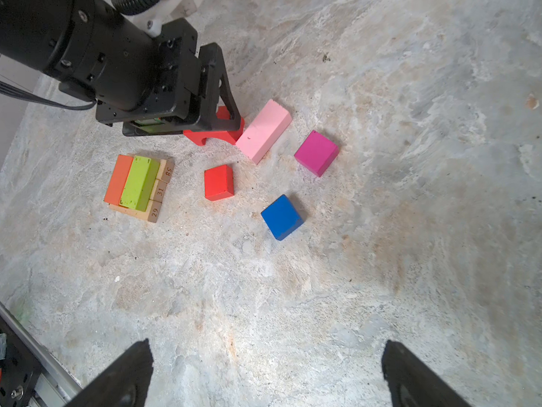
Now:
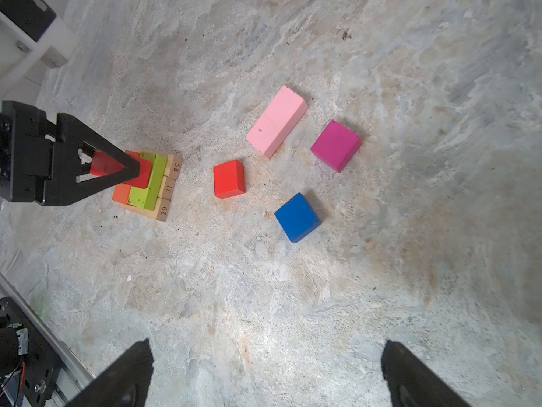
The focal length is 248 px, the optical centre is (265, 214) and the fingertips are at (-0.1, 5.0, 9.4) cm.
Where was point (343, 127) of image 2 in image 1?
[323, 137]
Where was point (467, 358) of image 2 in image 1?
[430, 339]
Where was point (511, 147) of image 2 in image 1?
[462, 156]
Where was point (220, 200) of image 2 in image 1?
[210, 202]
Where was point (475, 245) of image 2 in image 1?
[435, 239]
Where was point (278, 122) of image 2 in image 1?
[265, 132]
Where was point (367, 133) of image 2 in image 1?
[343, 143]
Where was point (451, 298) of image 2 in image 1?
[416, 286]
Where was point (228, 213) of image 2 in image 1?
[217, 214]
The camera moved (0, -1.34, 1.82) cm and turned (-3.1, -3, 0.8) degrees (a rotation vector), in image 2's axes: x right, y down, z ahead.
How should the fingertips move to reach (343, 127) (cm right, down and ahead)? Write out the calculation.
Same point in image 1: (323, 137)
Lens distortion: small
With the camera's turn undone = (323, 137) rotated by (3.1, 3, -0.8) degrees = (337, 120)
Parallax in y = 120 - 127 = -7 px, too small to triangulate
Depth by eye ≈ 20.6 cm
Right of the camera ≈ 6.5 cm
Down from the camera ≈ -6.8 cm
From the fingertips = (right, down, depth) - fingertips = (6.5, -6.8, 20.6) - (-0.1, 5.0, 9.4) = (6.6, -11.8, 11.2) cm
Between the fingers? no
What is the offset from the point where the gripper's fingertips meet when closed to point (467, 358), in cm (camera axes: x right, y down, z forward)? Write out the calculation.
Same point in image 1: (430, 339)
Lens distortion: small
With the camera's turn undone = (430, 339) rotated by (3.1, 3, -0.8) degrees = (447, 324)
Parallax in y = 324 - 358 = -34 px
Pixels from centre = 324 - 214 = 110 px
Depth = (focal length × move down - pixels from centre × move ahead) / parallax = (248 × (-1.34) - 110 × 1.82) / (-34) = (-332.32 - 200.2) / (-34) = -532.52 / (-34) = 15.7 cm
Right of the camera ≈ 12.9 cm
Down from the camera ≈ 8.5 cm
From the fingertips = (right, down, depth) - fingertips = (12.9, 8.5, 15.7) - (-0.1, 5.0, 9.4) = (13.0, 3.5, 6.3) cm
Between the fingers? no
